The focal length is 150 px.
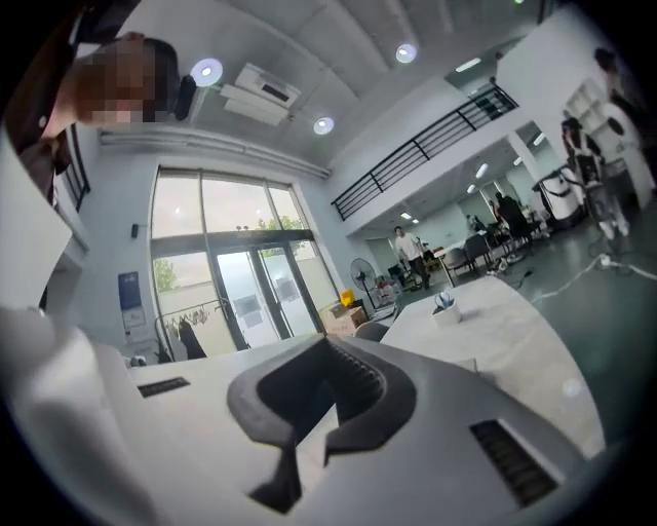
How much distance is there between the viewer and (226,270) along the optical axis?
2357 millimetres

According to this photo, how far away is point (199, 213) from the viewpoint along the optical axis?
2.338m

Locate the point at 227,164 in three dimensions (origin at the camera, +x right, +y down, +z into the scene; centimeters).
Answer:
(-237.5, -218.1, 286.5)

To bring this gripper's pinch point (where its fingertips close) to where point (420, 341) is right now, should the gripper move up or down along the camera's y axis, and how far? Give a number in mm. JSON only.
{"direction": "down", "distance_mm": 297}

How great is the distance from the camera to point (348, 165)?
4637 millimetres

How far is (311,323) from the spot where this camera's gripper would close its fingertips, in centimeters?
327.3

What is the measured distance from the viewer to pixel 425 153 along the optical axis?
3132 mm

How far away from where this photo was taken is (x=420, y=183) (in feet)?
10.885

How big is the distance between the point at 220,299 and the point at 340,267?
2806 mm

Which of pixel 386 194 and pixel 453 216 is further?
pixel 453 216

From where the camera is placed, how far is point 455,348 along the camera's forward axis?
0.395 m

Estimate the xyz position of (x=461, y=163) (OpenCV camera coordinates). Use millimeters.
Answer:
(3107, -2267, 2670)

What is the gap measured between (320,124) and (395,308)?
475.8 centimetres

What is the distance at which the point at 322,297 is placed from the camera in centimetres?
360.6

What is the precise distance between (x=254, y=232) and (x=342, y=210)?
121.31 inches

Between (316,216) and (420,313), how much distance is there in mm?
3895

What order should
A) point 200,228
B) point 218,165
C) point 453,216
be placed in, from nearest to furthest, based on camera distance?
point 200,228 → point 218,165 → point 453,216

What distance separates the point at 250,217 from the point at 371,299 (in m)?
3.233

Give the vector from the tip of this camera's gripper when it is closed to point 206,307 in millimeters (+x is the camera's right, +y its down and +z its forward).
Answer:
(-1760, 638, 1718)

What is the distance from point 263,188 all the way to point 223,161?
4.079 ft

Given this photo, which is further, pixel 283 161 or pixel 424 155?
pixel 283 161

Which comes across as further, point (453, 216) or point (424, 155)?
point (453, 216)

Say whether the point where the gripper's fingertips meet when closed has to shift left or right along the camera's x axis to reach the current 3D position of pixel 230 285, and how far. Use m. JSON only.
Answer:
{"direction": "left", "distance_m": 1.656}

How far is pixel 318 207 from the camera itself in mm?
4538

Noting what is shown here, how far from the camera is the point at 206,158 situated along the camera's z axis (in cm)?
245.6

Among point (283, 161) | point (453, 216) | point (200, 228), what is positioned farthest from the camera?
point (453, 216)

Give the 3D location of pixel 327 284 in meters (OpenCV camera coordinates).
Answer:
(-0.061, 0.628, 3.914)
